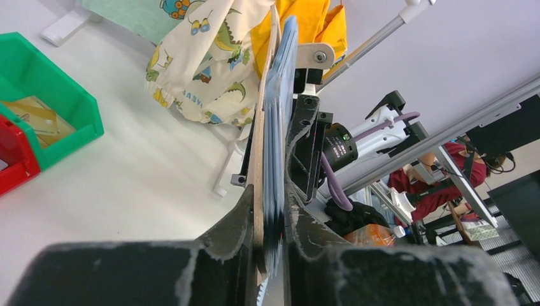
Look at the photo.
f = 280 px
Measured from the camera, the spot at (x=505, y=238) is 3669 millimeters away.
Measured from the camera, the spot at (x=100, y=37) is 639 millimeters away.
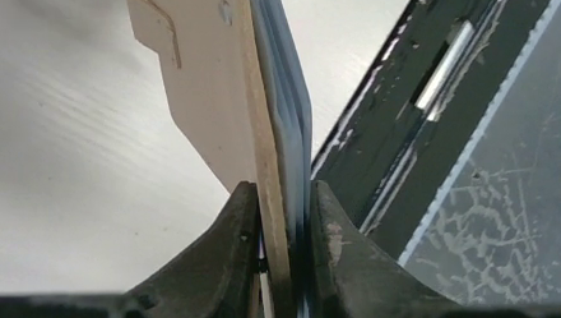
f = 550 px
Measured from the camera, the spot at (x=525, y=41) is 413 millimeters away.
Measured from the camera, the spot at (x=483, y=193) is 451 millimeters away.
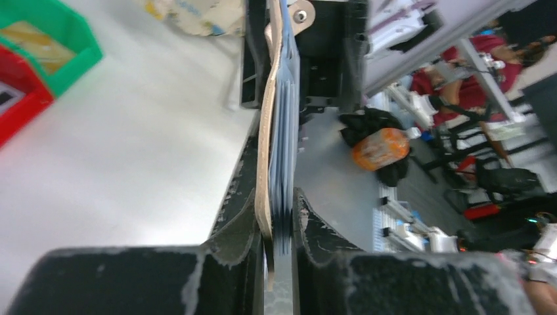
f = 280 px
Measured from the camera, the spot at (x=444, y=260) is 33 millimeters away.
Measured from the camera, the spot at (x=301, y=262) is 67 millimeters away.
